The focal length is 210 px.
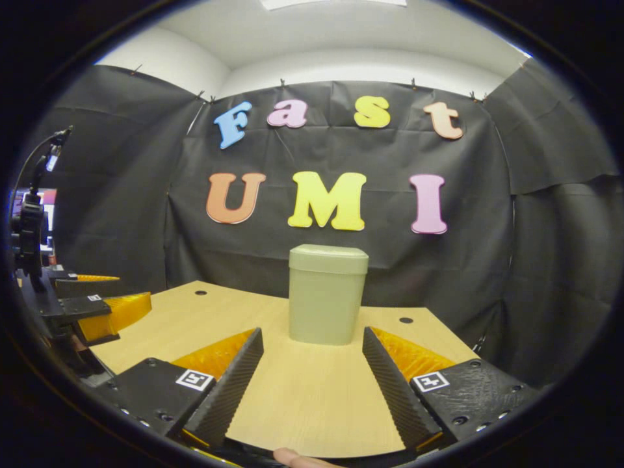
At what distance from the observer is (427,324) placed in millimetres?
622

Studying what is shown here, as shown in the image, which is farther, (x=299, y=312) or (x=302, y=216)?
(x=302, y=216)

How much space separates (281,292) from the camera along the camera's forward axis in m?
0.945

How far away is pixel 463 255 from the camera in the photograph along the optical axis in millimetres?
759

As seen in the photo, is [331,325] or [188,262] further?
[188,262]

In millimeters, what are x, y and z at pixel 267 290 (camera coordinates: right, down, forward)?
(-216, 309, 952)

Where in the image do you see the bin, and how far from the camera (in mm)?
[326, 296], 504 mm

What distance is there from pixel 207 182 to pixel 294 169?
49.4 centimetres

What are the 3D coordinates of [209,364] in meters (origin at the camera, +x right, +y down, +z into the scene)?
(-0.059, 0.083, 0.084)

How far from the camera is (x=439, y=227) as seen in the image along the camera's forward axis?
787 millimetres

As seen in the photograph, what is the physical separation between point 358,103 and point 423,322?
127.0 cm

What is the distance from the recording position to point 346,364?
16.55 inches

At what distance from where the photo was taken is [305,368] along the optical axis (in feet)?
1.318

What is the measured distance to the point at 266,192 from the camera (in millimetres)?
999

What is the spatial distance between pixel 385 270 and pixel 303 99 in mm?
1170

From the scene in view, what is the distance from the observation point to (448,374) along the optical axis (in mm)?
57

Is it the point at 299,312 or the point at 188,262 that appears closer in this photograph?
the point at 299,312

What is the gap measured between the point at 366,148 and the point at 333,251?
2.374 ft
